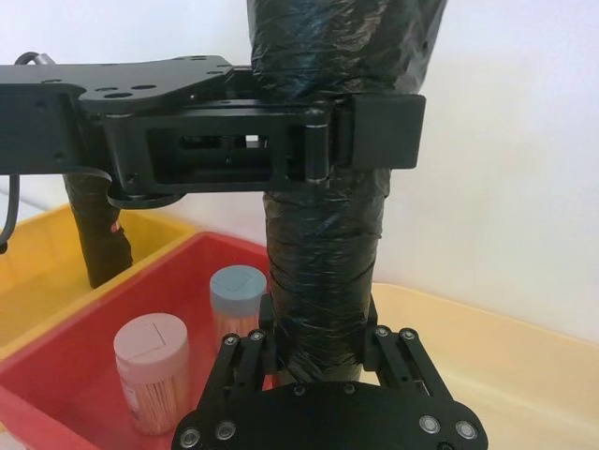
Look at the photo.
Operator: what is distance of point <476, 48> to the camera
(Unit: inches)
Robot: 10.5 inches
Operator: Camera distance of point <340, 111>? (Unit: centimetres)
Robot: 9.8 centimetres
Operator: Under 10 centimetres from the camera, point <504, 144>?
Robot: Nope
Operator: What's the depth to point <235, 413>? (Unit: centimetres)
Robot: 10.4 centimetres
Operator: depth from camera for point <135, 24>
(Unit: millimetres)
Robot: 380 millimetres
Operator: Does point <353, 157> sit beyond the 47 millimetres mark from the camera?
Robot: Yep
